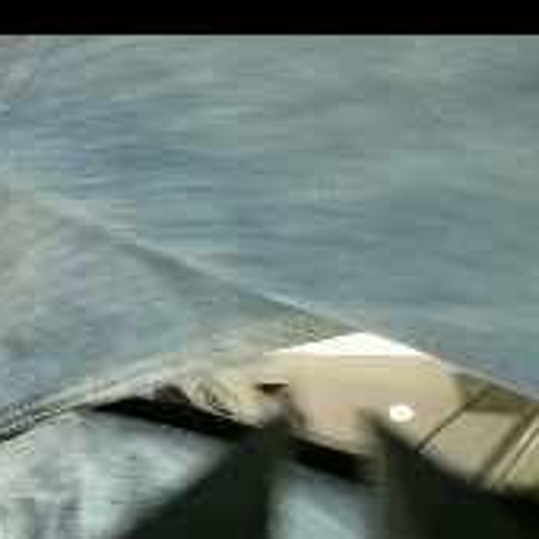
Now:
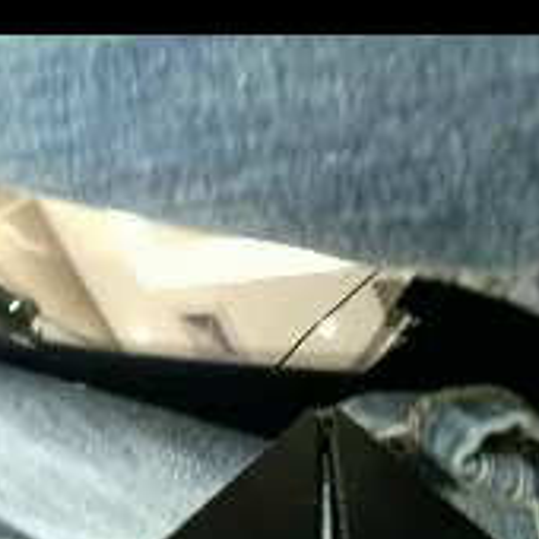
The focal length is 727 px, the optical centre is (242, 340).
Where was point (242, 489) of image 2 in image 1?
on the gripper
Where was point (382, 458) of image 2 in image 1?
on the gripper
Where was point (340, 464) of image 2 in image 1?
on the gripper
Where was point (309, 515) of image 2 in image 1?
on the gripper
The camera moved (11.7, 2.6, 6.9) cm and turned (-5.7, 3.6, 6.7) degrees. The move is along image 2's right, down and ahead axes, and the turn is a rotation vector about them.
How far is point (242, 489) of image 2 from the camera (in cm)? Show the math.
In image 1: it moves with the camera, so can't triangulate
Estimated depth ~ 12.1 cm
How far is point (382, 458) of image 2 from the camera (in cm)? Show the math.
In image 1: it moves with the camera, so can't triangulate
Estimated depth ~ 13.5 cm
